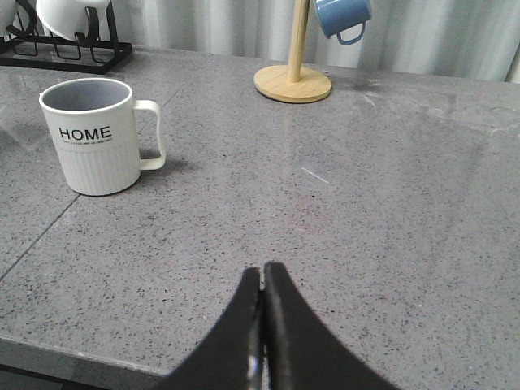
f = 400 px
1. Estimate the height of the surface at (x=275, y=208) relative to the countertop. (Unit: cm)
0.0 cm
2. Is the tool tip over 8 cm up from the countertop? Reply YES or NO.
YES
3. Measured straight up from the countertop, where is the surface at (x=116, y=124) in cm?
7.8 cm
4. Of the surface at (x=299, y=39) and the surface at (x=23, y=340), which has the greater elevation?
the surface at (x=299, y=39)
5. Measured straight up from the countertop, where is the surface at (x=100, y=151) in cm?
5.5 cm
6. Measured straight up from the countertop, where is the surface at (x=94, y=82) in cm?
9.7 cm
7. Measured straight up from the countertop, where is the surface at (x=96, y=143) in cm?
6.4 cm
